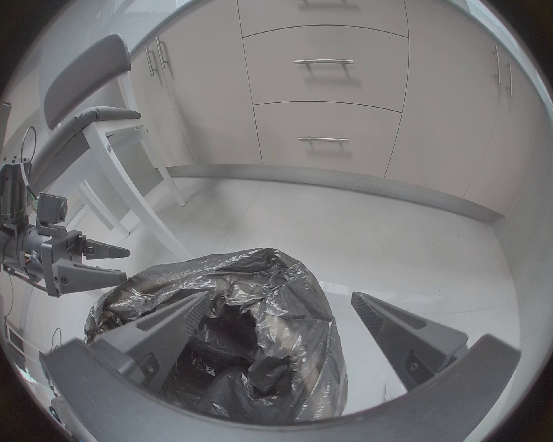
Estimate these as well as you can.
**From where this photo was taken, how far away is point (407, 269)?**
That's 326mm.

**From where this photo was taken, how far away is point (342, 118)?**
That's 360mm.

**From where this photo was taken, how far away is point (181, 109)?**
That's 459mm.

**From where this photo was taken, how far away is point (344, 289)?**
That's 326mm.

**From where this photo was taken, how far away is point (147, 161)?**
That's 720mm.

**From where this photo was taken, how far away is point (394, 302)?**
That's 279mm.

